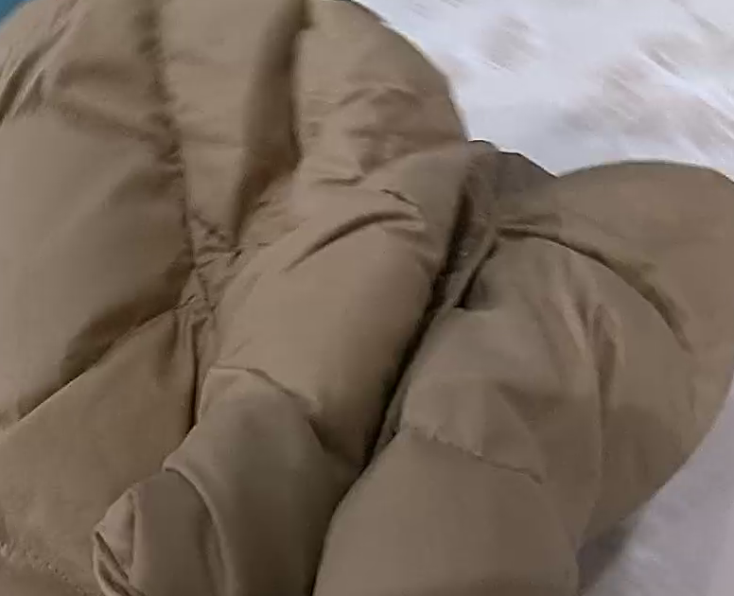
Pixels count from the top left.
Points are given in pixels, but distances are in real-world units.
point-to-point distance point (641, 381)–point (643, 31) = 34.8 cm.
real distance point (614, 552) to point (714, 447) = 5.3 cm.
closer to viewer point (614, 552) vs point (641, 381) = Point (641, 381).
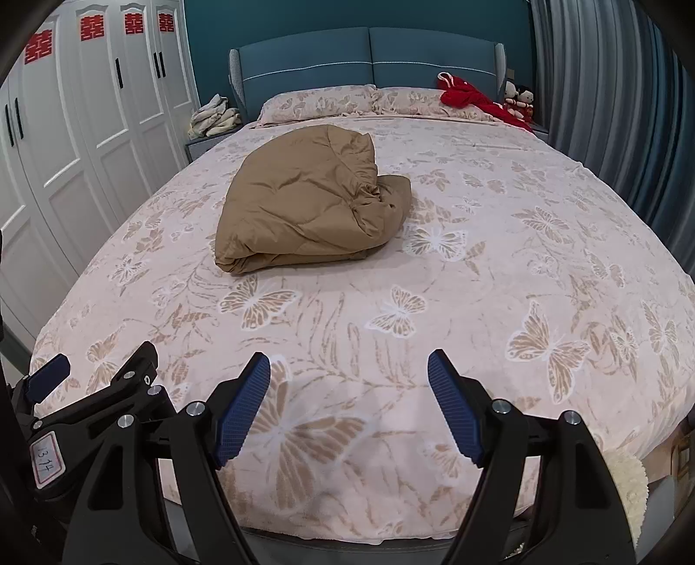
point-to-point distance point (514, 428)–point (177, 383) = 31.5 cm.
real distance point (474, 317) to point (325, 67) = 179.4 cm.
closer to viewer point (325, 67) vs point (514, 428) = Point (514, 428).
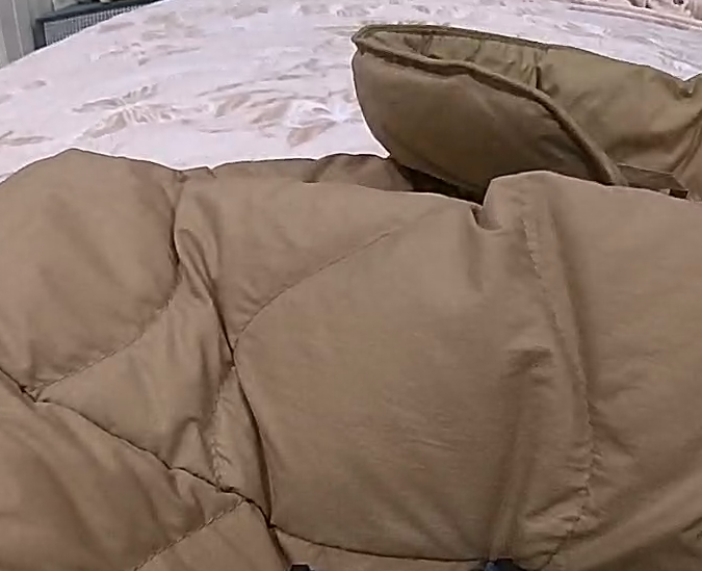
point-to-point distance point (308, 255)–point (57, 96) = 48.0 cm.
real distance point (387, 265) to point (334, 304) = 1.3 cm.
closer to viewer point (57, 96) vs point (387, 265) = Point (387, 265).
